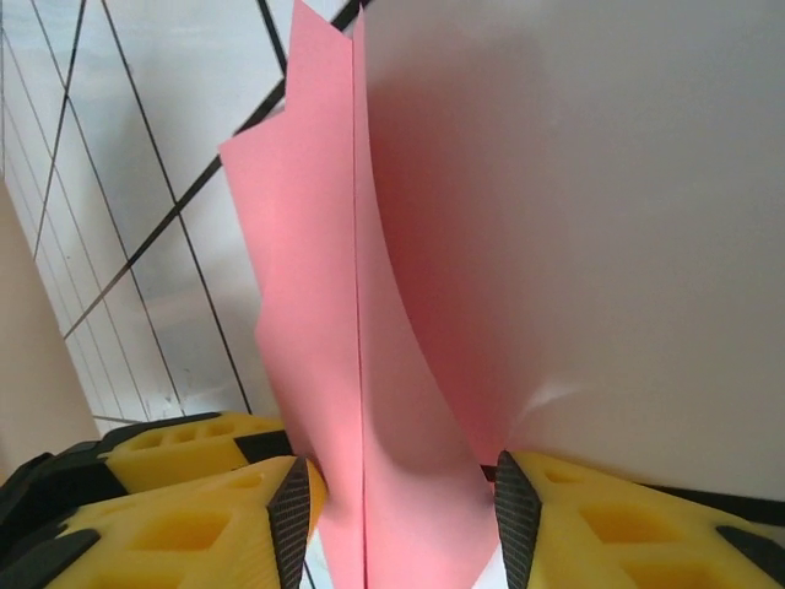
Do the fingers need to come up or go down in the wrist cam's view to aim at the paper at (407, 522)?
Answer:
Down
Determine the axial distance between the fingertips and the paper at (407, 522).
Answer:
0.5 inches
